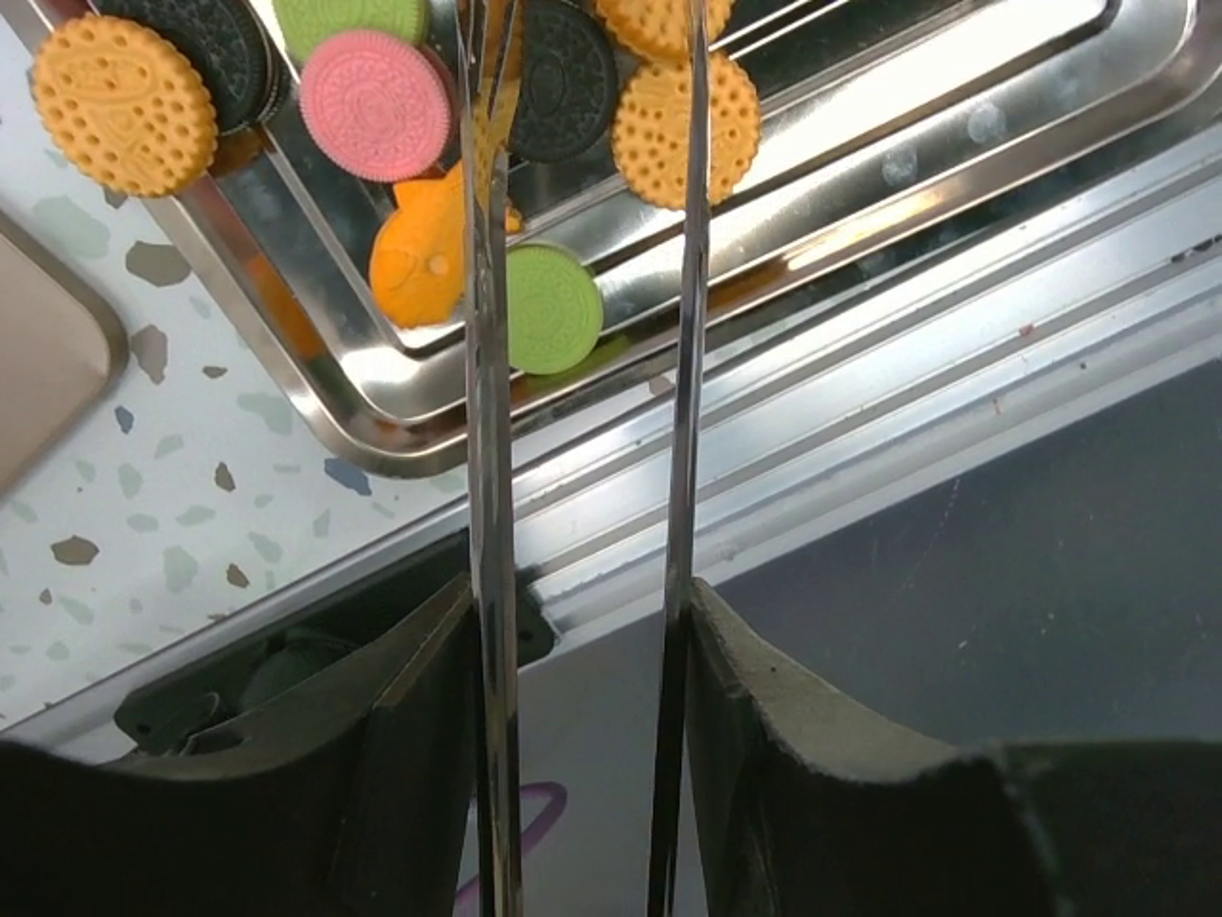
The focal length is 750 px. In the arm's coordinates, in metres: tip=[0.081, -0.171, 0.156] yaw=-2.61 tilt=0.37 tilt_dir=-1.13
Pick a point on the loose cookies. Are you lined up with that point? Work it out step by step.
Loose cookies: at (377, 106)
Where the gripper would land: (582, 361)
Error right in the picture ≈ -0.062 m
Error up in the picture ≈ 0.084 m
Picture right, in the arm's axes = (cos(yaw), sin(yaw)) = (cos(-2.61), sin(-2.61)) = (-0.862, -0.507)
Picture up, in the arm's axes = (-sin(yaw), cos(yaw)) = (0.507, -0.862)
Move = error right × picture right + error up × picture up = -0.062 × (-0.862, -0.507) + 0.084 × (0.507, -0.862) = (0.096, -0.041) m
New position = tip + move = (0.081, -0.171) + (0.096, -0.041) = (0.177, -0.212) m
Distance to move = √(0.096² + (-0.041)²) = 0.104 m
Lined up (within 0.02 m)? 0.104 ≥ 0.02, so no
